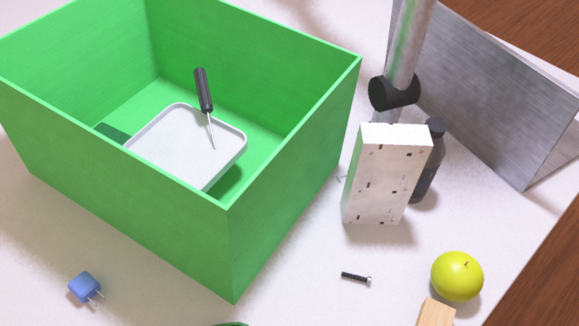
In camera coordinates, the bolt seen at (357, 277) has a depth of 61.7 cm.
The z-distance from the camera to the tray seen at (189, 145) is 69.5 cm.
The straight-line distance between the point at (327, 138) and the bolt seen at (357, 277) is 19.7 cm.
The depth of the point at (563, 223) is 151.1 cm.
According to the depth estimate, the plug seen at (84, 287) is 56.9 cm from the camera.
